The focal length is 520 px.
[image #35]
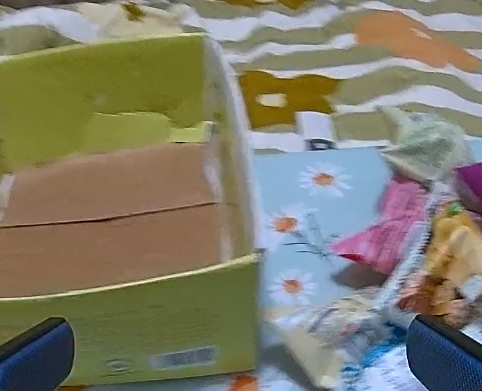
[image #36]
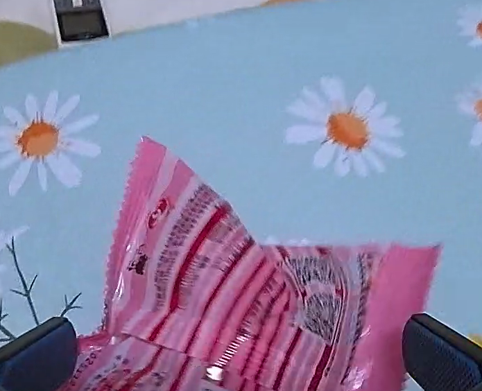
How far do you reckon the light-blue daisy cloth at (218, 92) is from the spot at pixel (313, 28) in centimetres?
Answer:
7.5
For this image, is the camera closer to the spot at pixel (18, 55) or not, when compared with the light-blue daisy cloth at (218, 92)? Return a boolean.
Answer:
False
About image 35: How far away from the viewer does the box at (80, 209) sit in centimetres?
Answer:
48.7
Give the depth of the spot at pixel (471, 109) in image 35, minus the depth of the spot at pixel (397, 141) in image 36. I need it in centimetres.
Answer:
62.4
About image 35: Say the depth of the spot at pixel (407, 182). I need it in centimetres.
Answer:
44.5
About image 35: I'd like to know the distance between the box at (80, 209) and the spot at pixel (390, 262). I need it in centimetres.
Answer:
29.4
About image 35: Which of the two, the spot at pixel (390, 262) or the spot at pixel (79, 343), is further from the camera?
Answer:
spot at pixel (390, 262)
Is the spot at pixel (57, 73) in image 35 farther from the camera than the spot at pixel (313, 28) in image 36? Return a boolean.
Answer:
True
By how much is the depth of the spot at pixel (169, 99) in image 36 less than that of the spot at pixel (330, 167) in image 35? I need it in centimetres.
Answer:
29.4
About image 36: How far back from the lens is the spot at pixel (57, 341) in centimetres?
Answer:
12.6
